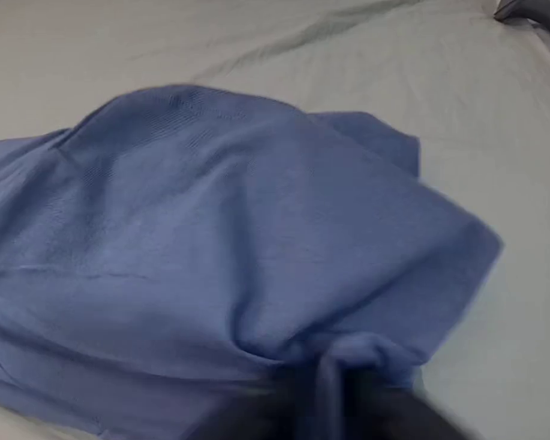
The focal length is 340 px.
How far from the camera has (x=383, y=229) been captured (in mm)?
135

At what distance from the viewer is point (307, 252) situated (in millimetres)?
134

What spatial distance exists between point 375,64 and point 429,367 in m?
0.24

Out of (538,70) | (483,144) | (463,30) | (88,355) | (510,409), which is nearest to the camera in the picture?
(510,409)

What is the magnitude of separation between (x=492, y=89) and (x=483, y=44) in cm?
11.9

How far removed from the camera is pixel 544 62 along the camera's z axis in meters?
0.29

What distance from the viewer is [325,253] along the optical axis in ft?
0.43

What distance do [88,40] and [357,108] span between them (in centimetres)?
33.1

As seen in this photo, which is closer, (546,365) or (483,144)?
(546,365)

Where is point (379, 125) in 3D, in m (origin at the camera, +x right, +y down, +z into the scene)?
(0.059, -0.055, 0.184)

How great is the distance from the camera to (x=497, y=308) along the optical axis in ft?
0.43

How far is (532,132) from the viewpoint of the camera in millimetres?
207

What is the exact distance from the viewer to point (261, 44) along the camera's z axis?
28.6 cm

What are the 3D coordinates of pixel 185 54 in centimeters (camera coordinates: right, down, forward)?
(-8.6, -14.8, 28.1)

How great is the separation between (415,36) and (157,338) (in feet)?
1.17

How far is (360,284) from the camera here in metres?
0.12

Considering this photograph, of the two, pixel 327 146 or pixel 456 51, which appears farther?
pixel 456 51

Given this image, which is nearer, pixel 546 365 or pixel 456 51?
pixel 546 365

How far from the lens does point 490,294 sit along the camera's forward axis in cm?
13.6

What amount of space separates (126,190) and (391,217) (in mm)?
133

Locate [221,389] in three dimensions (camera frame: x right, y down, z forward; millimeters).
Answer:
(-23, 66, 124)

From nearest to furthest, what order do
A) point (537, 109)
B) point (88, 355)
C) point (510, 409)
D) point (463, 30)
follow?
point (510, 409) → point (88, 355) → point (537, 109) → point (463, 30)

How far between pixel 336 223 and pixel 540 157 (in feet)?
0.58
